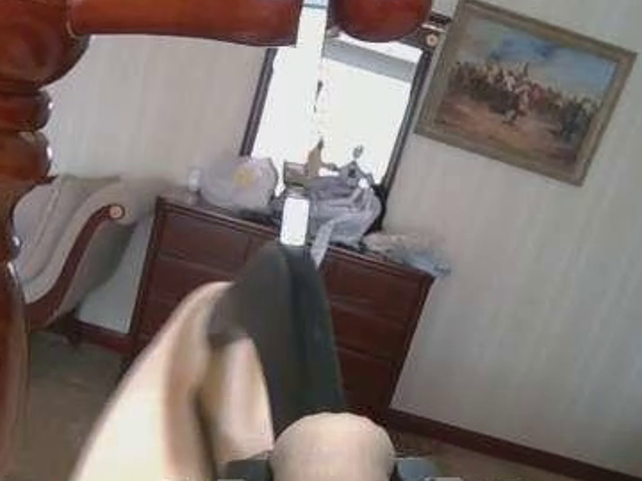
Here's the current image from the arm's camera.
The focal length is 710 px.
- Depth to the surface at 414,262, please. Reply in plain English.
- From the viewpoint of this photo, the surface at 414,262 is 2.91 meters away.
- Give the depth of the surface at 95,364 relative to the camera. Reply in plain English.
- By my estimate, the surface at 95,364 is 3.22 meters from the camera.
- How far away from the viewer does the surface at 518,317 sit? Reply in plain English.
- The photo places the surface at 518,317 at a depth of 3.44 meters.
